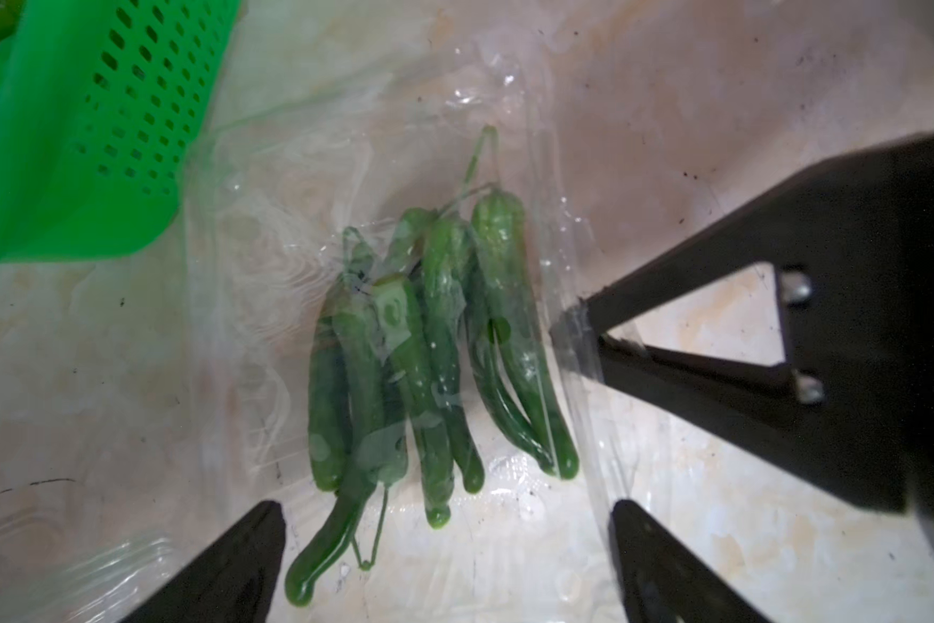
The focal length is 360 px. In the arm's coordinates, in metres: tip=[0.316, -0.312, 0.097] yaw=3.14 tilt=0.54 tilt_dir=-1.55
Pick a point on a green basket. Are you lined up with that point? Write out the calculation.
Green basket: pixel (62, 125)
Spot straight below the gripper: (441, 469)
Offset right in the picture ≈ -0.116 m
Offset up in the picture ≈ 0.107 m
Picture right, in the arm's axes = (cos(yaw), sin(yaw)) = (cos(3.14), sin(3.14)) = (-1.000, 0.002)
Picture up, in the arm's axes = (-sin(yaw), cos(yaw)) = (-0.002, -1.000)
Move = offset right × picture right + offset up × picture up = -0.116 × (-1.000, 0.002) + 0.107 × (-0.002, -1.000) = (0.116, -0.107) m
Target = tip + move = (0.316, -0.312) + (0.116, -0.107) = (0.432, -0.419) m
Distance to move = √(0.116² + (-0.107)²) = 0.158 m
Lined up (within 0.02 m)? 0.158 ≥ 0.02, so no
